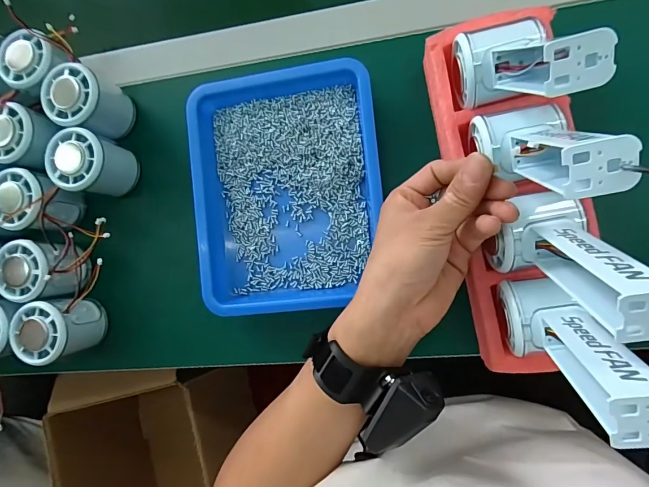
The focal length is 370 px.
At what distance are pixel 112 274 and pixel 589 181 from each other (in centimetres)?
42.6

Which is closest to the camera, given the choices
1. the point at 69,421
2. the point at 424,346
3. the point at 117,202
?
the point at 424,346

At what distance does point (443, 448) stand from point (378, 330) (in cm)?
13.6

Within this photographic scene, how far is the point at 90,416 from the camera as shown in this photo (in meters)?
0.558

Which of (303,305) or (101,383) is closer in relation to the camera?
(303,305)

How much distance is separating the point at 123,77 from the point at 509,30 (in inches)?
15.20

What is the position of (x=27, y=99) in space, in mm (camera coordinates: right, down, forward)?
(-285, -139, 369)

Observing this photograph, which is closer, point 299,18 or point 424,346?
point 424,346

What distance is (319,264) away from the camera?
35.0cm

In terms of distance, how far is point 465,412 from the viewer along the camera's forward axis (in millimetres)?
342

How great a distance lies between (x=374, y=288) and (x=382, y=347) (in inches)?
1.70

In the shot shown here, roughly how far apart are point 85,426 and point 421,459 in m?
0.507

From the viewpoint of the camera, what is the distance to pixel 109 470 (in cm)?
59.1

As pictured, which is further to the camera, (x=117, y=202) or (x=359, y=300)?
(x=117, y=202)

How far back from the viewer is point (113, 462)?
596mm

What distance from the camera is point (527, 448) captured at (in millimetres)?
295

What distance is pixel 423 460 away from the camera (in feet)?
0.946

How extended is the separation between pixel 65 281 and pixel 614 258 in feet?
1.464

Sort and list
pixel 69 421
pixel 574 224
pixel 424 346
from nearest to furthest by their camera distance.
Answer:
pixel 574 224 → pixel 424 346 → pixel 69 421

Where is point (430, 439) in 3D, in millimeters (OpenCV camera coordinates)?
(90, 165, 312)

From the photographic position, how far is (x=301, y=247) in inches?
13.98

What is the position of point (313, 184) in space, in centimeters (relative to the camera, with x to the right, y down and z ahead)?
(-0.9, -5.6, 35.3)

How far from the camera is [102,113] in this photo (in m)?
0.357
